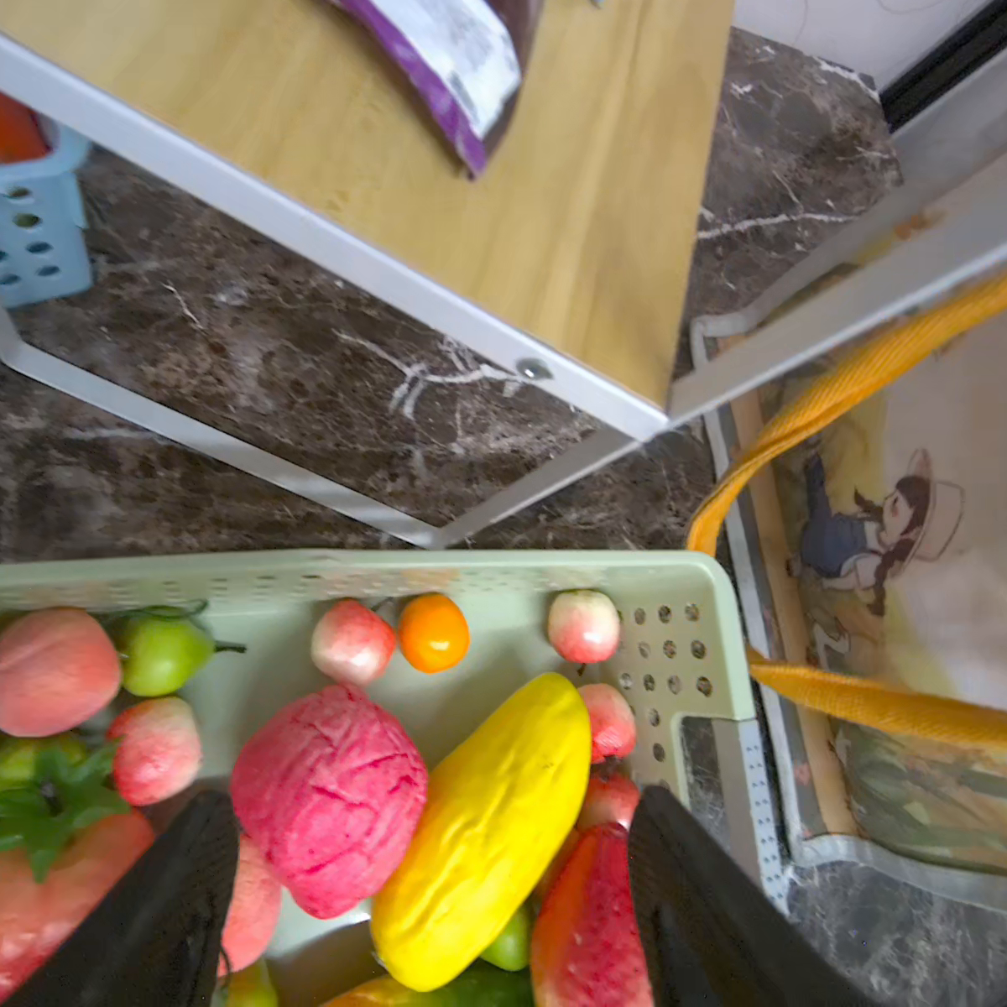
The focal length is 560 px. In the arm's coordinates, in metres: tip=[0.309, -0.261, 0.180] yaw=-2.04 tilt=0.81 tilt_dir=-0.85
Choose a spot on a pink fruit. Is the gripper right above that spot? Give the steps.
Pink fruit: at (326, 794)
Where the gripper would land: (308, 751)
Offset right in the picture ≈ 0.006 m
Offset up in the picture ≈ -0.012 m
Picture right, in the arm's axes = (cos(yaw), sin(yaw)) = (cos(-2.04), sin(-2.04)) = (-0.452, -0.892)
Picture up, in the arm's axes = (-sin(yaw), cos(yaw)) = (0.892, -0.452)
Move = offset right · picture right + offset up · picture up = 0.006 · (-0.452, -0.892) + (-0.012) · (0.892, -0.452) = (-0.013, 0.000) m
New position = tip + move = (0.309, -0.261) + (-0.013, 0.000) = (0.296, -0.261) m
Length of the move = √((-0.013)² + 0.000²) = 0.013 m
Lined up (within 0.02 m)? 0.013 < 0.02, so yes
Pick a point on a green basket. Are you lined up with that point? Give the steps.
Green basket: at (240, 571)
Where the gripper would land: (308, 751)
Offset right in the picture ≈ -0.027 m
Offset up in the picture ≈ 0.053 m
Picture right, in the arm's axes = (cos(yaw), sin(yaw)) = (cos(-2.04), sin(-2.04)) = (-0.452, -0.892)
Picture up, in the arm's axes = (-sin(yaw), cos(yaw)) = (0.892, -0.452)
Move = offset right · picture right + offset up · picture up = -0.027 · (-0.452, -0.892) + 0.053 · (0.892, -0.452) = (0.059, 0.000) m
New position = tip + move = (0.309, -0.261) + (0.059, 0.000) = (0.368, -0.261) m
Length of the move = √(0.059² + 0.000²) = 0.059 m
Lined up (within 0.02 m)? 0.059 ≥ 0.02, so no
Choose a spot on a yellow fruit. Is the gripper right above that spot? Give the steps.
Yellow fruit: at (492, 829)
Where the gripper would land: (308, 751)
Offset right in the picture ≈ 0.071 m
Offset up in the picture ≈ -0.029 m
Picture right, in the arm's axes = (cos(yaw), sin(yaw)) = (cos(-2.04), sin(-2.04)) = (-0.452, -0.892)
Picture up, in the arm's axes = (-sin(yaw), cos(yaw)) = (0.892, -0.452)
Move = offset right · picture right + offset up · picture up = 0.071 · (-0.452, -0.892) + (-0.029) · (0.892, -0.452) = (-0.058, -0.050) m
New position = tip + move = (0.309, -0.261) + (-0.058, -0.050) = (0.251, -0.311) m
Length of the move = √((-0.058)² + (-0.050)²) = 0.077 m
Lined up (within 0.02 m)? 0.077 ≥ 0.02, so no
